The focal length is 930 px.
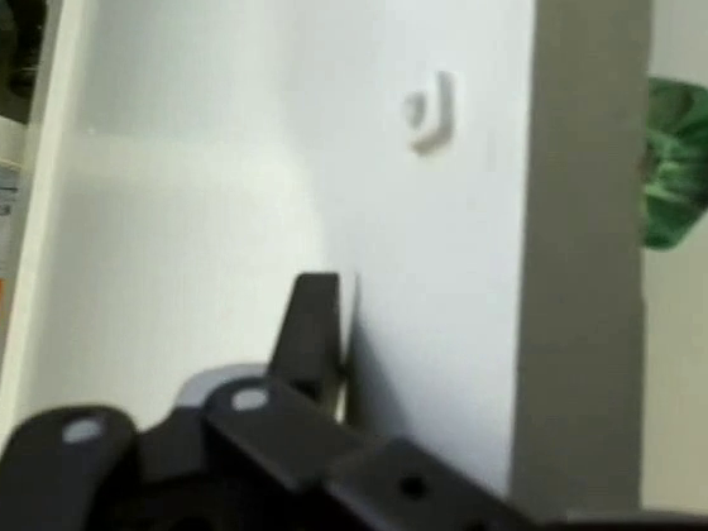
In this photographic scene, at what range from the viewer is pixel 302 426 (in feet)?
0.36

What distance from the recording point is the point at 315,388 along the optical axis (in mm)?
129

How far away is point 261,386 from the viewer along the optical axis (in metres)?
0.12

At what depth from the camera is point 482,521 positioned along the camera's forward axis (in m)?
0.09
